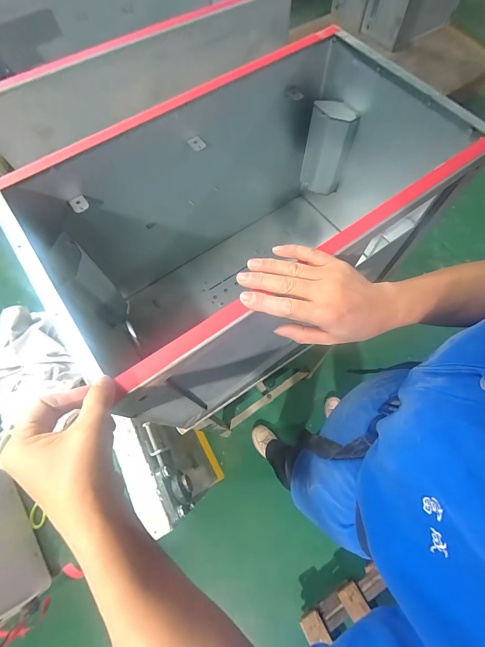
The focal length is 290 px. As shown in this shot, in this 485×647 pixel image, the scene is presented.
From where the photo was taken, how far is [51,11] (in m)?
0.593

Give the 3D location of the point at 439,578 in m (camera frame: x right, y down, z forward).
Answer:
(0.125, 0.162, 0.169)

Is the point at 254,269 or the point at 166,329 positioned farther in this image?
the point at 166,329

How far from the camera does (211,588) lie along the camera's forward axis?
3.188 feet

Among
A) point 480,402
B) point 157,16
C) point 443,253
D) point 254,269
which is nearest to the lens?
point 480,402

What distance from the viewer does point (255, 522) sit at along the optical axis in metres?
1.097

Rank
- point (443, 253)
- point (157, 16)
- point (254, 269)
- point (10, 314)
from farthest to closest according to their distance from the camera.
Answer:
point (443, 253)
point (157, 16)
point (10, 314)
point (254, 269)

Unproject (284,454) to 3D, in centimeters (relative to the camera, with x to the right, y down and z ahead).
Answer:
(16.7, 52.1, 110.4)

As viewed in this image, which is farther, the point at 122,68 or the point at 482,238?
the point at 482,238

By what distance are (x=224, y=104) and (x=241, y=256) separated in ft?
0.918

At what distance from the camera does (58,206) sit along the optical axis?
1.349 ft

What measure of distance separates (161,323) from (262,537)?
0.992 m

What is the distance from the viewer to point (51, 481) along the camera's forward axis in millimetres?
175

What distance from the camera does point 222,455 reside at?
1167 mm

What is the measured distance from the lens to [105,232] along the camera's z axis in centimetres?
48.5

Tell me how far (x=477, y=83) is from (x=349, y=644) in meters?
2.656

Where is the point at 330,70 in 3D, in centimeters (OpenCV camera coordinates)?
(14.2, -40.3, 47.5)

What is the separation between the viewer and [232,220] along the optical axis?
63.4 cm

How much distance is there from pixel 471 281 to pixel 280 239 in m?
0.450

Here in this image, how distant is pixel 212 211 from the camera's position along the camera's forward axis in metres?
0.580

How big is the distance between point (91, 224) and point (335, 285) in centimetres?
39.4

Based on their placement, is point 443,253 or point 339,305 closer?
point 339,305

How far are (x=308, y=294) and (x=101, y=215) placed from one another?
1.186ft
